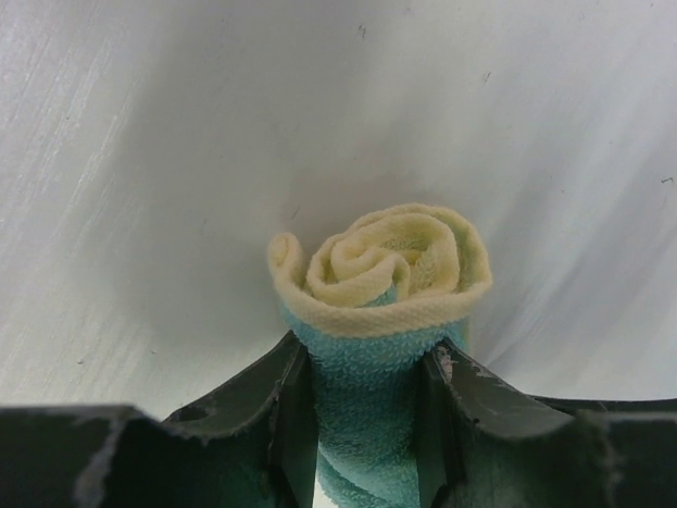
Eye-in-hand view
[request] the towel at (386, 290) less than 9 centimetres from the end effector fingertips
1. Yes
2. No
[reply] 1. Yes
